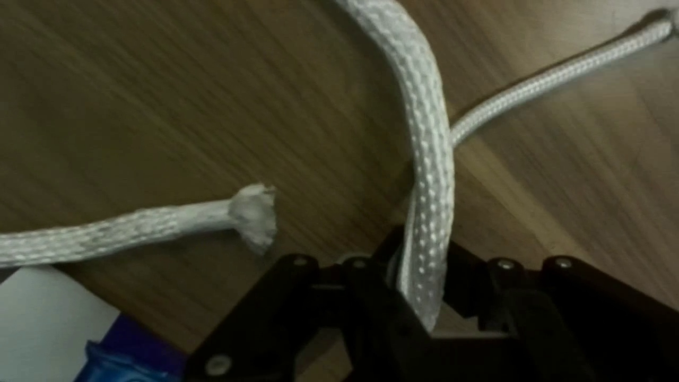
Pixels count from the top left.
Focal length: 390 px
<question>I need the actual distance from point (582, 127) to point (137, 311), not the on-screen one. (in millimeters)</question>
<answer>208 mm</answer>
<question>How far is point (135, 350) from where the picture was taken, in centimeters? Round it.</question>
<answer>17 cm</answer>
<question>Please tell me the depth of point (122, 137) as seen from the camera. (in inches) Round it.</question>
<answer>6 in</answer>
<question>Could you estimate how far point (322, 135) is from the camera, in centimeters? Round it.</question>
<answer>15 cm</answer>
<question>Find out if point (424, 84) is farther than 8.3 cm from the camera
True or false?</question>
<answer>true</answer>
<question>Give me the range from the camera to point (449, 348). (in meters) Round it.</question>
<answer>0.08 m</answer>
